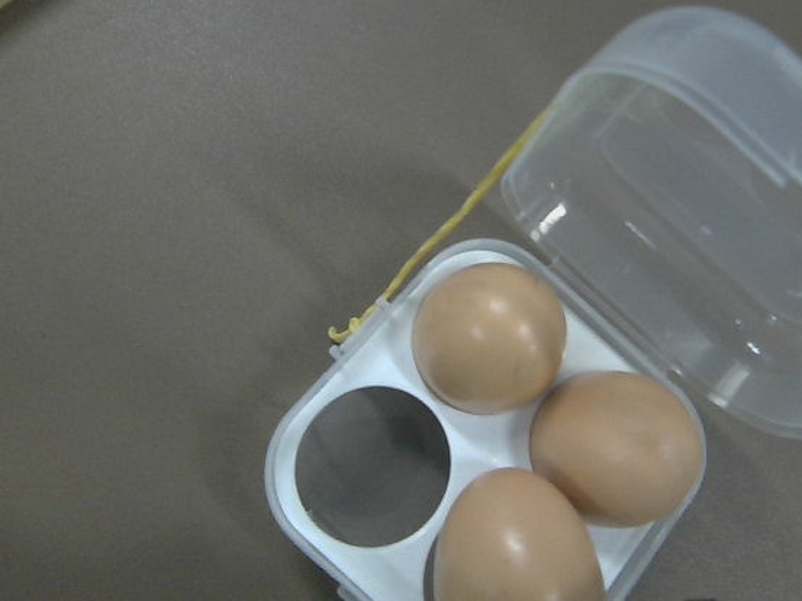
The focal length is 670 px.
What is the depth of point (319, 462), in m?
0.209
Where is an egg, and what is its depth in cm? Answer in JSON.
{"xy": [514, 542], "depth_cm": 15.6}
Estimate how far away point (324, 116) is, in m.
0.240
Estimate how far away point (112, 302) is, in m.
0.211
